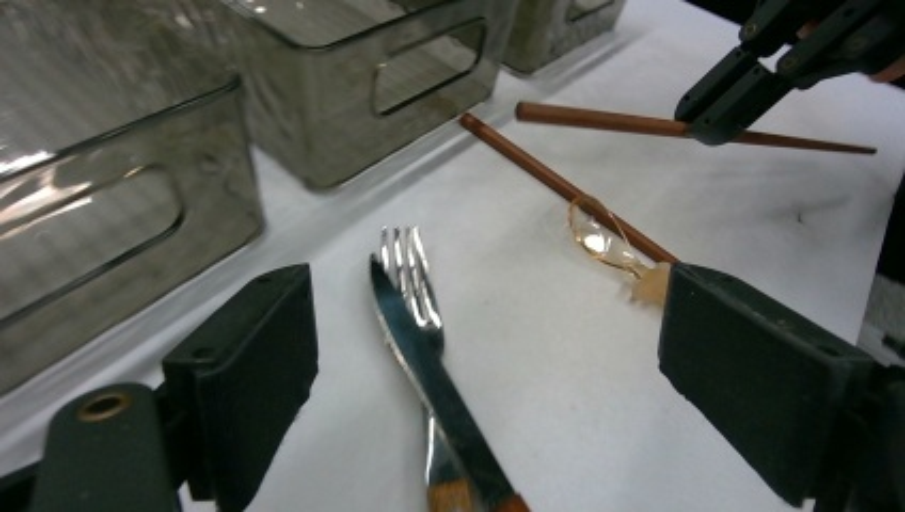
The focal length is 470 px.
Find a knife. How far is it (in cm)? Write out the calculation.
Location: (417, 357)
Edge pixels: (423, 400), (452, 382)
Size in the image = sqrt((452 - 423)^2 + (400 - 382)^2) = 34 px
True size: about 1.2 cm
Depth = focal length * true size / size in the image = 470 * 1.2 / 34 = 16.6 cm
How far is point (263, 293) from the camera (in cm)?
8.3
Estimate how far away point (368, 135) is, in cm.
22.7
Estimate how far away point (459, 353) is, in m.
0.190
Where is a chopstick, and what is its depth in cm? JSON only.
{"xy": [652, 126], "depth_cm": 21.8}
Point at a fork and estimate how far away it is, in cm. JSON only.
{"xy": [404, 261], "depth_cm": 21.4}
